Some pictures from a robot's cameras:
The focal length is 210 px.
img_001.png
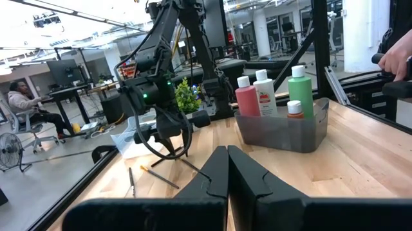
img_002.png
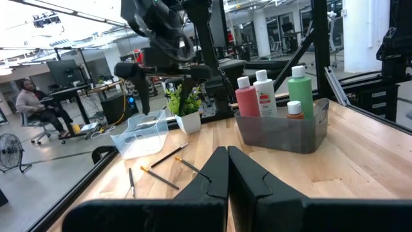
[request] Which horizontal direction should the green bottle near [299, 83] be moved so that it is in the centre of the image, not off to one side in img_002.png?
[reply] Left
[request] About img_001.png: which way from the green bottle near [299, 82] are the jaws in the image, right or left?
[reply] Left
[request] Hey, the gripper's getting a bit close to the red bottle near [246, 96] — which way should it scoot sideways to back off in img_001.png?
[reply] Left
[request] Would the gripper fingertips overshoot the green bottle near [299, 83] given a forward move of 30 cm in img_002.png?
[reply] No
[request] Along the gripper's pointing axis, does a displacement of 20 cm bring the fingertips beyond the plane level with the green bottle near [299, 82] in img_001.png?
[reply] No
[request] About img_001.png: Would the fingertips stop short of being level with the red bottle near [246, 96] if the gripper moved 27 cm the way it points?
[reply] Yes
